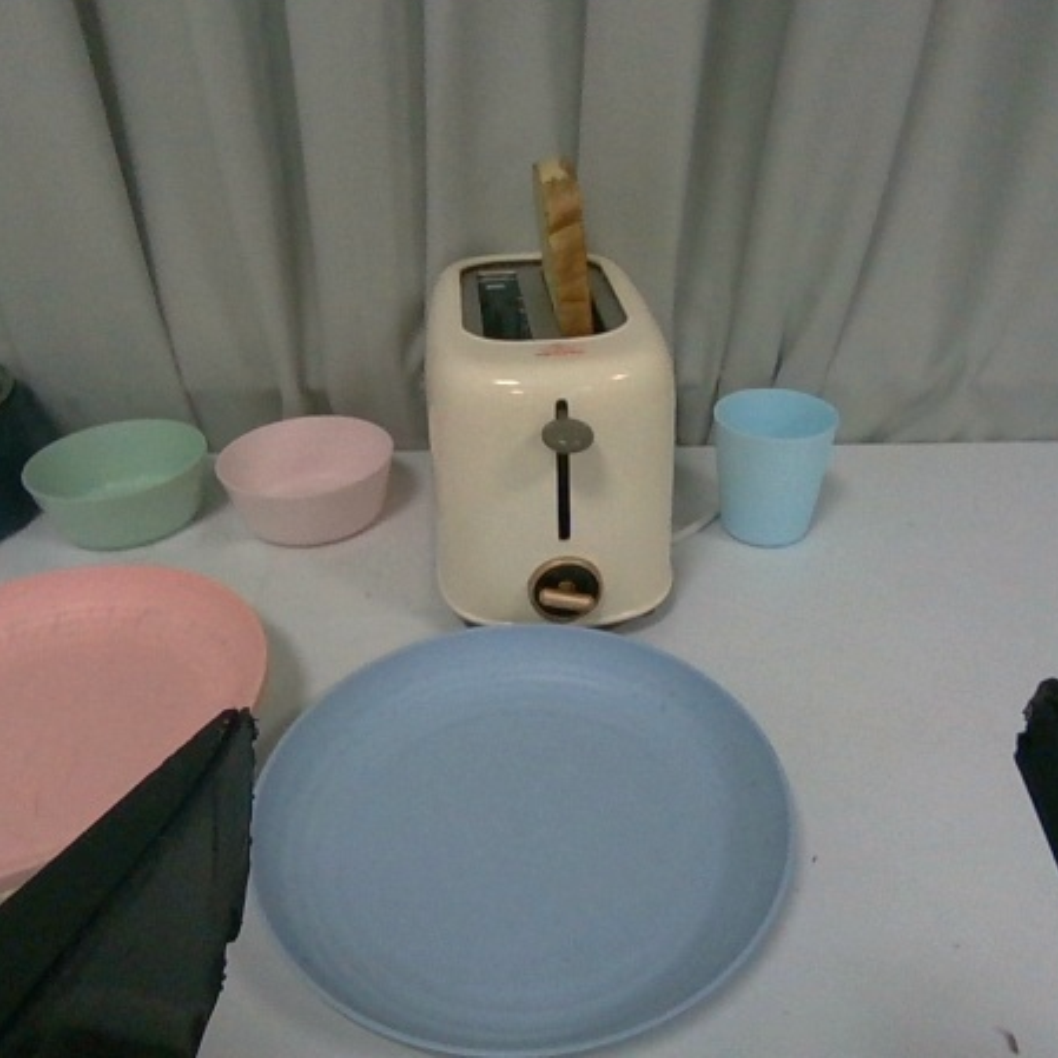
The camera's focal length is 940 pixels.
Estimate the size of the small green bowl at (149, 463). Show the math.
Actual size ≈ 11.5 cm
Opposite edges: (24, 484), (203, 484)
Apparent size = 203 - 24 = 179 px
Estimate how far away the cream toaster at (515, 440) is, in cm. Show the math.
Actual size ≈ 12.6 cm
Opposite edges: (430, 440), (672, 440)
Apparent size = 672 - 430 = 242 px
Depth = focal length · actual size / apparent size = 940 · 12.6 / 242 = 48.9 cm
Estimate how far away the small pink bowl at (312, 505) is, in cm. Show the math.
Actual size ≈ 11.3 cm
Opposite edges: (220, 480), (387, 480)
Apparent size = 387 - 220 = 167 px
Depth = focal length · actual size / apparent size = 940 · 11.3 / 167 = 63.6 cm
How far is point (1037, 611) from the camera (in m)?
0.541
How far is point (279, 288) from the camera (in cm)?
64.0
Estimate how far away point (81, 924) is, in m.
0.072
